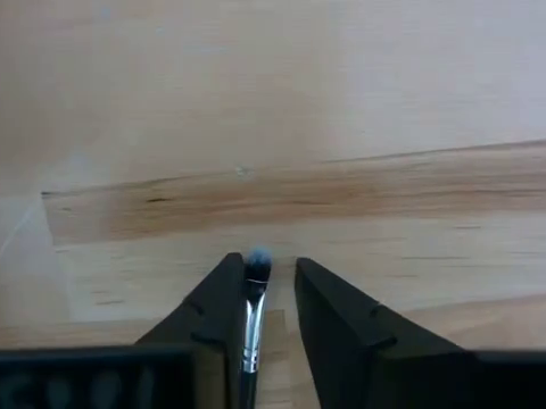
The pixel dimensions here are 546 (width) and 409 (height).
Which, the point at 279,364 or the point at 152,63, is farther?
the point at 279,364

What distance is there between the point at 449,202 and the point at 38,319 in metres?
0.13

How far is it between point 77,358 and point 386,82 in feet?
0.30

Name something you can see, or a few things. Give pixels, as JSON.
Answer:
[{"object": "brush", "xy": [251, 316]}]

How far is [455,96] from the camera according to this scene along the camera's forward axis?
9.8 cm

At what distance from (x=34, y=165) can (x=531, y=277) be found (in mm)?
146

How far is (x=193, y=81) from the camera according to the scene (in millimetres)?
97

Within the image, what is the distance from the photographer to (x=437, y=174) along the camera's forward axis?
103 mm

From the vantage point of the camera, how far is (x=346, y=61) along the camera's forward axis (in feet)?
0.32

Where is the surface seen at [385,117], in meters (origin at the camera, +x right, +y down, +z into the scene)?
(0.029, -0.023, 0.099)

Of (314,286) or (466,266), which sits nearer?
(314,286)

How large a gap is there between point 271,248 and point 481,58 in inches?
2.86

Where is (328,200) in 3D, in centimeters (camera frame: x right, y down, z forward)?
(1.5, -0.1, 10.4)

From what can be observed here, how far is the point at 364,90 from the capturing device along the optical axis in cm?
9.8

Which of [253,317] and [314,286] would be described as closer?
[314,286]

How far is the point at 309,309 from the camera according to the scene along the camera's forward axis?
0.291 ft

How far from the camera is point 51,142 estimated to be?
101mm

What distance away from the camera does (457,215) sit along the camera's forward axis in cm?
10.5
